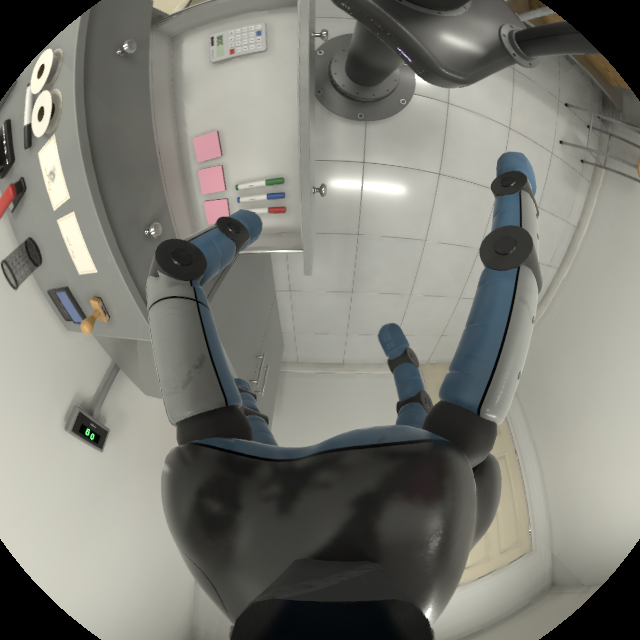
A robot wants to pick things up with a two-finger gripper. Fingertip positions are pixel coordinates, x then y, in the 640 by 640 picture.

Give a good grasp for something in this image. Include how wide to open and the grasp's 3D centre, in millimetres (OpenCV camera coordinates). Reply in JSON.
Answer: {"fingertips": [[46, 137], [53, 86]], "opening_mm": 90, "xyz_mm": [-416, -320, 58]}

